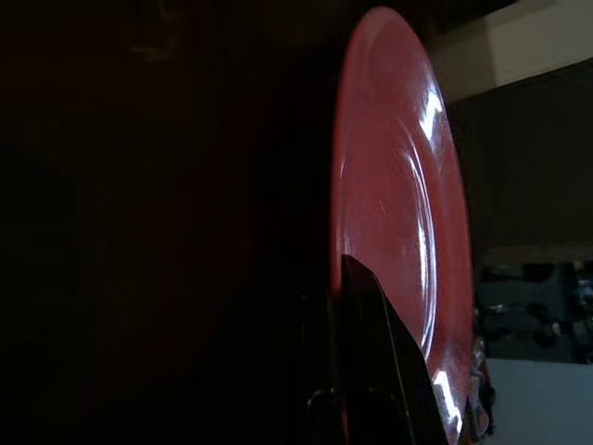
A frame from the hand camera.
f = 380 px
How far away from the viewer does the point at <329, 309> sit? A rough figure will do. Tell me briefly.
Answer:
8 cm or so.
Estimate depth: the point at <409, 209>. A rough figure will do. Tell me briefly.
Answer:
Estimated at 21 cm.
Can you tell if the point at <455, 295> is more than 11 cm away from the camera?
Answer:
Yes
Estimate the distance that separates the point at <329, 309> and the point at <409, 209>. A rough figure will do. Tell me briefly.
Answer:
Approximately 14 cm.
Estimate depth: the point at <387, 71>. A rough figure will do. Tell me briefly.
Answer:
The point at <387, 71> sits about 17 cm away.
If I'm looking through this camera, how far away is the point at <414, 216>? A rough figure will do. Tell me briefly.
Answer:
Its depth is about 21 cm.
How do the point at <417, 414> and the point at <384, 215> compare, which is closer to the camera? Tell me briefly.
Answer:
The point at <417, 414> is closer to the camera.
